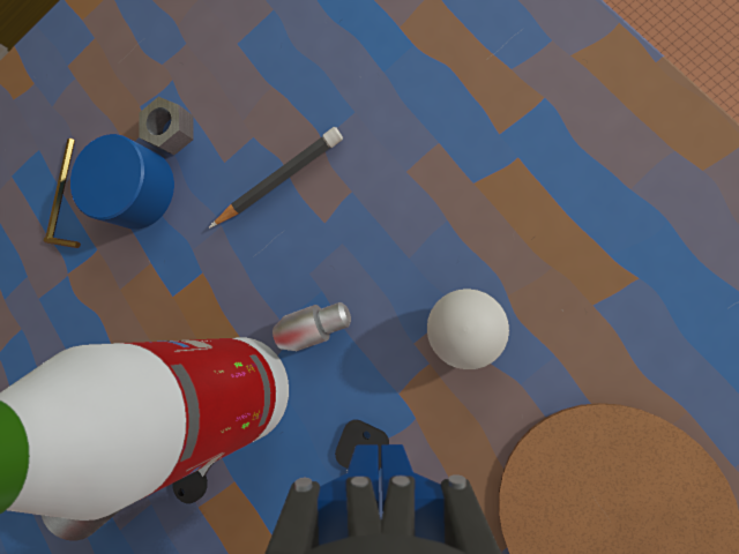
Getting the TCP in line with the ball at pixel column 468, row 329 takes 4 centimeters to the right and 4 centimeters up.
In image space, the end effector points at the cylinder at pixel column 121, row 182 after moving up.
Looking through the wrist camera, the vertical separation between the gripper's forward line and the pencil at pixel column 281, row 174 is 11 centimeters up.
